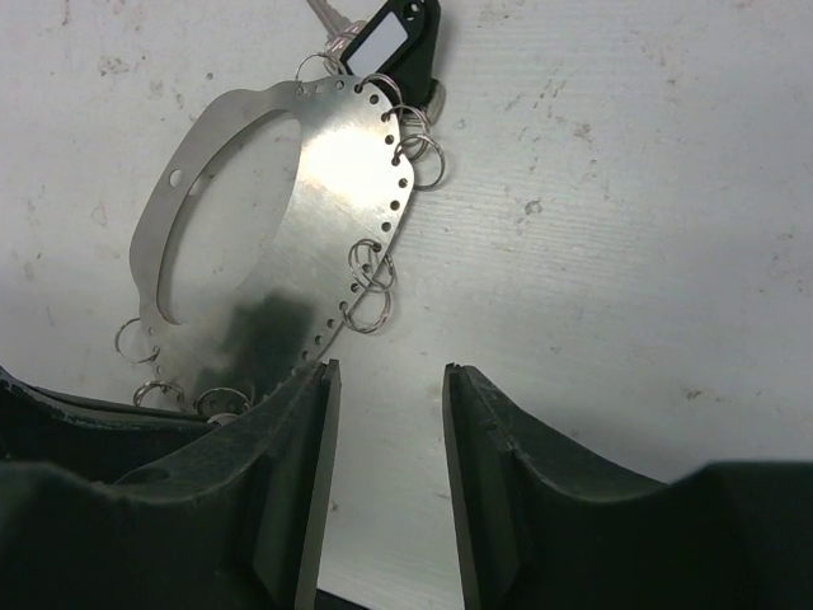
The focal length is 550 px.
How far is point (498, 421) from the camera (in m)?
0.099
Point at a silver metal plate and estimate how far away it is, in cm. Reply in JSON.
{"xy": [263, 331], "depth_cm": 25.3}
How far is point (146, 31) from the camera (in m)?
0.285
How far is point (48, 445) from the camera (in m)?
0.171
